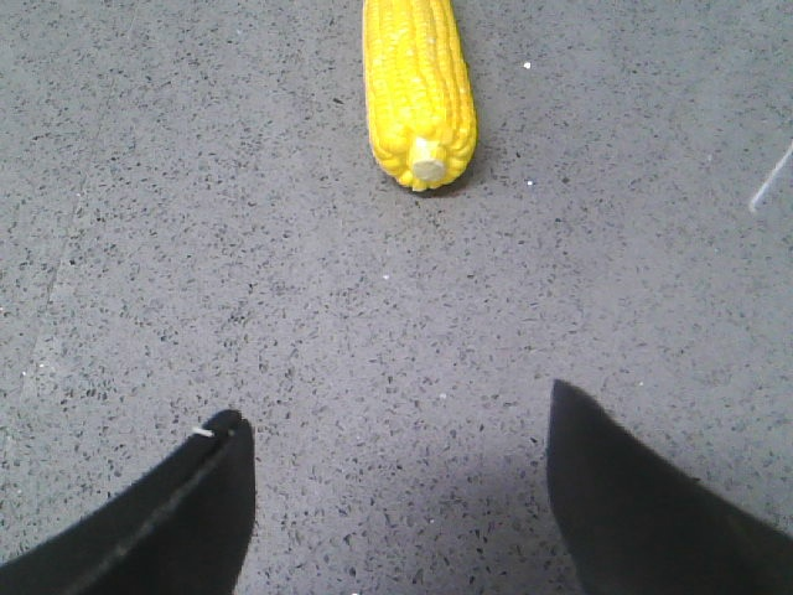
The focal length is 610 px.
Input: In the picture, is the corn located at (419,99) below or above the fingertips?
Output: above
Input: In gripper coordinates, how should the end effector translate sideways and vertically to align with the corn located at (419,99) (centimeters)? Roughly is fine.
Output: 1 to the right, 5 up
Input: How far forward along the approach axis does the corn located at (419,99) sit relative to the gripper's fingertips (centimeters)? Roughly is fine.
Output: 18
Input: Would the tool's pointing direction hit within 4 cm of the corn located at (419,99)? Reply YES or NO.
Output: NO
